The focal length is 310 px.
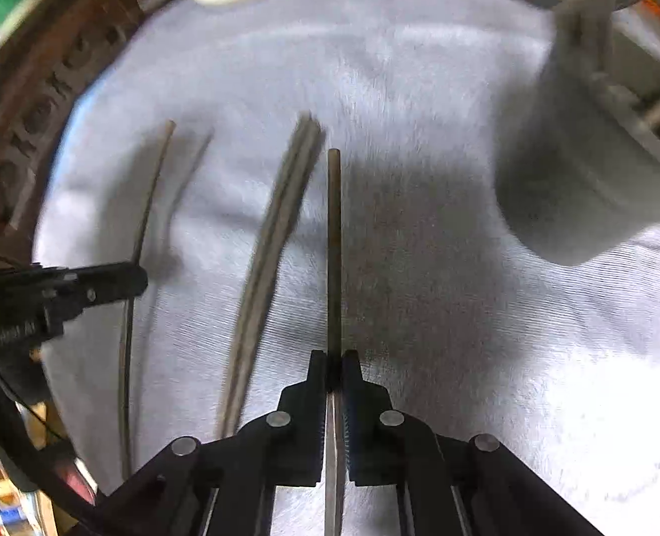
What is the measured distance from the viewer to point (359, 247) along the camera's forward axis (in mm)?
152

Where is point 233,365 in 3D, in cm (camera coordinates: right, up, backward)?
(-5.2, -5.2, -15.3)

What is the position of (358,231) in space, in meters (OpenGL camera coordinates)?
(0.014, 0.018, -0.154)

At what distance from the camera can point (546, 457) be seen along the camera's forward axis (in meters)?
0.104

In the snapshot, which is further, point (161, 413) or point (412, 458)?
point (161, 413)

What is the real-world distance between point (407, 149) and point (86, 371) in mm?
284

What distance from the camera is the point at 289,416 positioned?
81mm

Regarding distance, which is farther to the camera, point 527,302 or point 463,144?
point 463,144

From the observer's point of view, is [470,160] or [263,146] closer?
[470,160]

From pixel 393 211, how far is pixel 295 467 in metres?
0.124

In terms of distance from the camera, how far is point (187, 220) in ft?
0.600

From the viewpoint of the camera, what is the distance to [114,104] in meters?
0.262

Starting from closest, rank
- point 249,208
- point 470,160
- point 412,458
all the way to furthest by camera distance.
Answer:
point 412,458 → point 470,160 → point 249,208

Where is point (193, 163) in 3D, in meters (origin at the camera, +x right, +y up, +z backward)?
(-0.097, 0.075, -0.195)

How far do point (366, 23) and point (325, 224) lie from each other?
19.1 cm

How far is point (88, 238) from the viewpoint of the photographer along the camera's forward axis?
0.690 ft

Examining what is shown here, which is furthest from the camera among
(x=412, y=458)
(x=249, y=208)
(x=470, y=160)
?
(x=249, y=208)

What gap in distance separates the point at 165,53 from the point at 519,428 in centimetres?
46.9

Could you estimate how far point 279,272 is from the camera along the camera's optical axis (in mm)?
159

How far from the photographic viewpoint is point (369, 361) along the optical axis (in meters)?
0.138

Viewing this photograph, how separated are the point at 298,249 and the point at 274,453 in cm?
10.7

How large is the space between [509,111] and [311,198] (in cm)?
13.8

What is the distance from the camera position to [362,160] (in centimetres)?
16.4
